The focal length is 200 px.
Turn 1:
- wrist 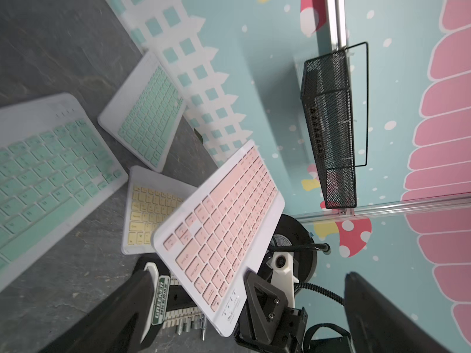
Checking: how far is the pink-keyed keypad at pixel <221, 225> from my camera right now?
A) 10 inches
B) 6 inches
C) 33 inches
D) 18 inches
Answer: A
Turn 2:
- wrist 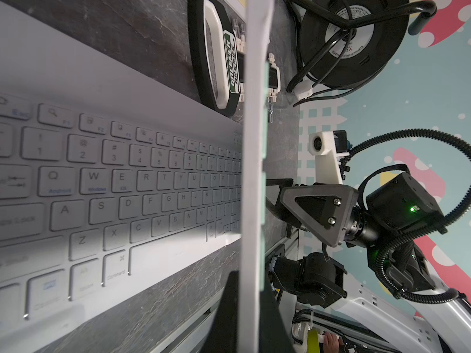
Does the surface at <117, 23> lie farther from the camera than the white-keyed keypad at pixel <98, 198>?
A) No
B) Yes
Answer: B
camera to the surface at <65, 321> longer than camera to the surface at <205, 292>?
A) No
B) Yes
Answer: A
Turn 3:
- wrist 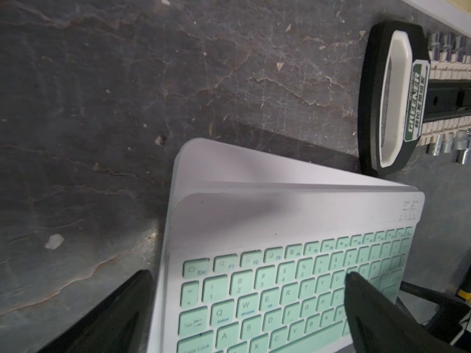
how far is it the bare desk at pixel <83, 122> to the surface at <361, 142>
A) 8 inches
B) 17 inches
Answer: A
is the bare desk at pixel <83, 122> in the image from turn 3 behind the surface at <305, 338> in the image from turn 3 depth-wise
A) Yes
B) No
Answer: B
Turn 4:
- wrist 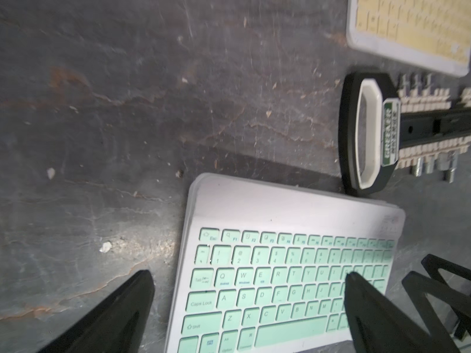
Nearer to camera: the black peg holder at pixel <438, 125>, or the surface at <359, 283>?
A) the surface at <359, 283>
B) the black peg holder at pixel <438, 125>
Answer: A
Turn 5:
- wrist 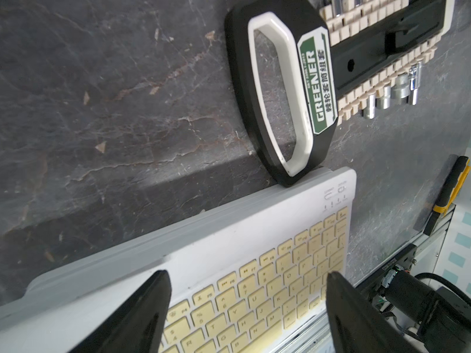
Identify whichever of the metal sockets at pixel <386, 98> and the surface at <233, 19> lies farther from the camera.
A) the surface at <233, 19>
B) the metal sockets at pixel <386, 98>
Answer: B
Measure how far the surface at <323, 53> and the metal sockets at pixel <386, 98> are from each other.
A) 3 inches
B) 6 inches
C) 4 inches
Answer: C
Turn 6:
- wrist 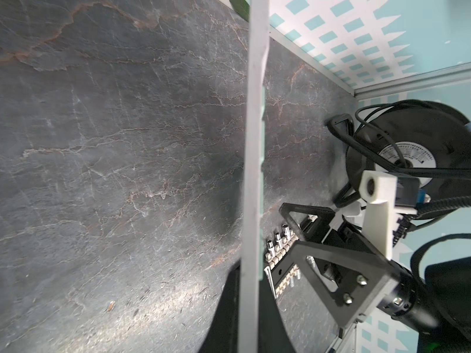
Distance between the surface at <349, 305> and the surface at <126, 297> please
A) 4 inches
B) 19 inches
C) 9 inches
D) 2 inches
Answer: C
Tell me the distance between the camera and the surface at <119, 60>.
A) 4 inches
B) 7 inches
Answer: B
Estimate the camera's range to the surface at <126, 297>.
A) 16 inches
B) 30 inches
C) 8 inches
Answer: C
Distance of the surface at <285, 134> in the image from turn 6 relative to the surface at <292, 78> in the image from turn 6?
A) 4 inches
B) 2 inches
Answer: A
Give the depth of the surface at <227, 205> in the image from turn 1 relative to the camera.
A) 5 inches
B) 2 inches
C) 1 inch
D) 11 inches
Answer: D
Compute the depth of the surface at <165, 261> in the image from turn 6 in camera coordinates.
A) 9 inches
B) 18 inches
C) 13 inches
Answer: A
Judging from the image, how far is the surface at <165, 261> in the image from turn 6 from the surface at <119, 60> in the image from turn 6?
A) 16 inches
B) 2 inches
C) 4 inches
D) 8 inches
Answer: D
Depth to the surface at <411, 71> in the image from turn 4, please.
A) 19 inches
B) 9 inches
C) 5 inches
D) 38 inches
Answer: B
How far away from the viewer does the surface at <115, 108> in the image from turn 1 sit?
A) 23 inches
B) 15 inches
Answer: B
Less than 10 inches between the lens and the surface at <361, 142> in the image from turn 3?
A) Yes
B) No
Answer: A
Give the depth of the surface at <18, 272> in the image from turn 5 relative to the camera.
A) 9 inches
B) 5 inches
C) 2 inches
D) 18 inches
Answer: B
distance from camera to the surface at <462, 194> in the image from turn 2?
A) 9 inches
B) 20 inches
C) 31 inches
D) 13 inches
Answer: B
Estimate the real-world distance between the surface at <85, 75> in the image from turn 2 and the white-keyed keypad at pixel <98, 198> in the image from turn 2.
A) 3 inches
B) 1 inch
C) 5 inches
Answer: A
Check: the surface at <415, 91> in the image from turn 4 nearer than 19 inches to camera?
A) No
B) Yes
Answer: B
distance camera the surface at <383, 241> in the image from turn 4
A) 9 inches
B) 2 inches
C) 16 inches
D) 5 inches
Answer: A
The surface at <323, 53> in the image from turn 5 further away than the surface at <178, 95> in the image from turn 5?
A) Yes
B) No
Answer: A
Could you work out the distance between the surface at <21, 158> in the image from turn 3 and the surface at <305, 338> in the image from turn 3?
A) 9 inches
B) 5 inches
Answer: A
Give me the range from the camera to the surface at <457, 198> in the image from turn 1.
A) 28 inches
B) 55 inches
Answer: A
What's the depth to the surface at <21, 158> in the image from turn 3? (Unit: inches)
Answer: 4 inches.
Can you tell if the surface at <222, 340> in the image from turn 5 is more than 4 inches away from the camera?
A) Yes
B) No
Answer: A
